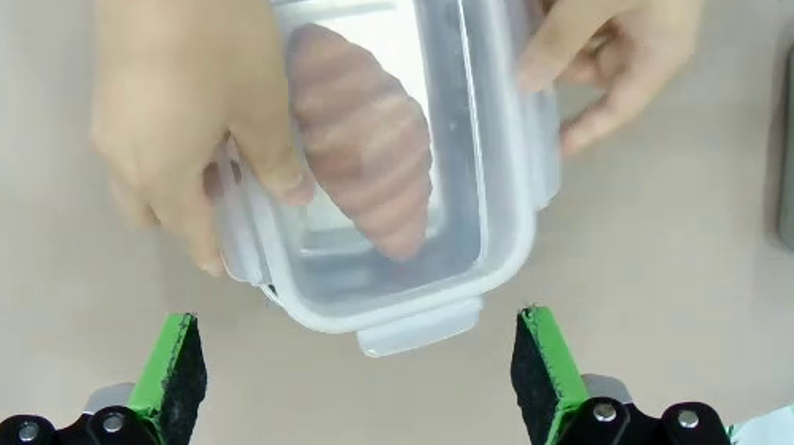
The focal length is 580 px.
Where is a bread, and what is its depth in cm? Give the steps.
Pixel: (365, 148)
Edges: (308, 156), (426, 122)
Size in pixels = √((426 − 308)² + (156 − 122)²) = 123 px
Actual size ≈ 6.0 cm
Distance = focal length × actual size / size in pixels = 580 × 6.0 / 123 = 28.3 cm
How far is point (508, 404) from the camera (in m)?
0.396
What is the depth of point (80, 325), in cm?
37.5
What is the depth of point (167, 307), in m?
0.371
